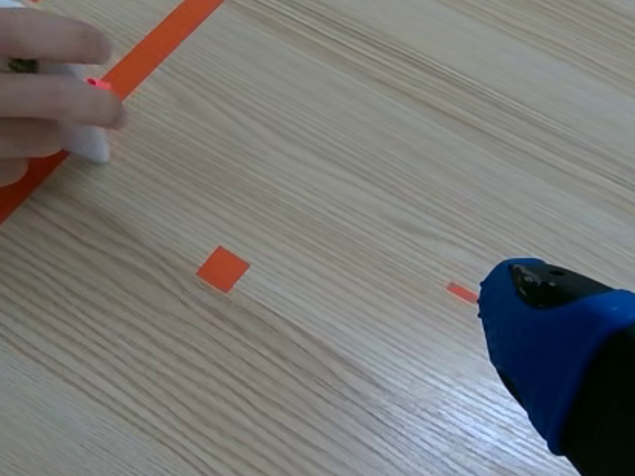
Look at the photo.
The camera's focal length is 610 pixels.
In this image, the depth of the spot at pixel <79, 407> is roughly 0.259 metres.
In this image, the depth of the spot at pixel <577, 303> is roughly 0.091 metres.
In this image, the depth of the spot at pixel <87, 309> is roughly 0.280 metres.
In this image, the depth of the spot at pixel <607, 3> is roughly 0.434 metres.
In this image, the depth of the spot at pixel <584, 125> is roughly 0.378 metres.
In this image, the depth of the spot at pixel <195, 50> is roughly 0.363 metres.
